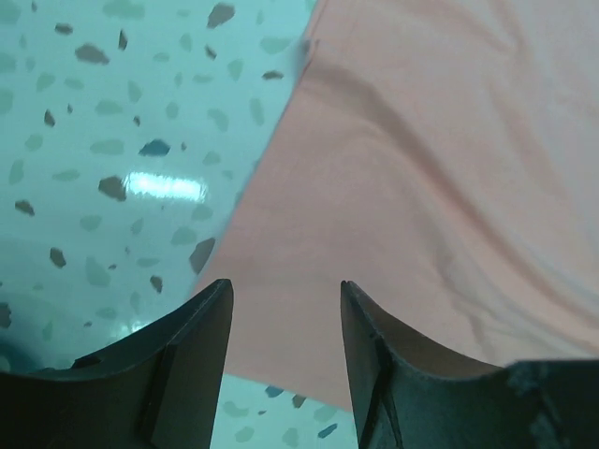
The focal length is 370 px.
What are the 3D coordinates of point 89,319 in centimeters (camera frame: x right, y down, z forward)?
(-14.6, 6.2, 24.4)

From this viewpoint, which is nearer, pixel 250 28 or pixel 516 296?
pixel 250 28

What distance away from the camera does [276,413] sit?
0.268m

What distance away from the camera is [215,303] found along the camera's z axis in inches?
4.61

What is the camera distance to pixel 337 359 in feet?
0.898

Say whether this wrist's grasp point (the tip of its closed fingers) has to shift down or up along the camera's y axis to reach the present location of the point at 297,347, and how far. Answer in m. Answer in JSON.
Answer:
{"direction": "down", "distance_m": 0.064}

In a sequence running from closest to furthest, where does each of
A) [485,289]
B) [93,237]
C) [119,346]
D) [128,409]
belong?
1. [128,409]
2. [119,346]
3. [93,237]
4. [485,289]

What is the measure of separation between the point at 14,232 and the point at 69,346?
0.083 meters

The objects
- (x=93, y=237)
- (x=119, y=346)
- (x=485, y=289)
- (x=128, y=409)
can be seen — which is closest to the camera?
(x=128, y=409)

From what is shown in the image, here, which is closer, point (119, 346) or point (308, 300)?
point (119, 346)

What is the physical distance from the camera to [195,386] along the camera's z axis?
9.5 cm

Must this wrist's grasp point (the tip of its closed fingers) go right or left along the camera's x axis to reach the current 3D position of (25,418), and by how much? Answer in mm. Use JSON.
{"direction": "left", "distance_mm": 24}

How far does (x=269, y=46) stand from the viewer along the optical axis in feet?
0.843

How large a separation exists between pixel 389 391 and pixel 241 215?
0.664 ft

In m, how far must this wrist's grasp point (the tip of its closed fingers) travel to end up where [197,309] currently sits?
0.047

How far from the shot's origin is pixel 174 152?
0.249m

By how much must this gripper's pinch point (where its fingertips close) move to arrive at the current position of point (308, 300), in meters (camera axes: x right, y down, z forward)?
(0.010, 0.029, 0.120)

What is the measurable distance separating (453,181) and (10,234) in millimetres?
314

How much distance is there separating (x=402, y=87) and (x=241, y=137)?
12.8cm

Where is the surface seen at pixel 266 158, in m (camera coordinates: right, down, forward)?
(-0.028, -0.049, 0.260)

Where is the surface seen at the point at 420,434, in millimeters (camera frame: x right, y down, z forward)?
(19, 33, 58)

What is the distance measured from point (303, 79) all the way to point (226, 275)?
151 mm

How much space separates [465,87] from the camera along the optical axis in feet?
0.927

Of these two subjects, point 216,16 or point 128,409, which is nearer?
point 128,409

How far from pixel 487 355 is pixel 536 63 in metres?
0.241

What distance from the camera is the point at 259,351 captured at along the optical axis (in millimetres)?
264

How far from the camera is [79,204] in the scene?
24.0 centimetres
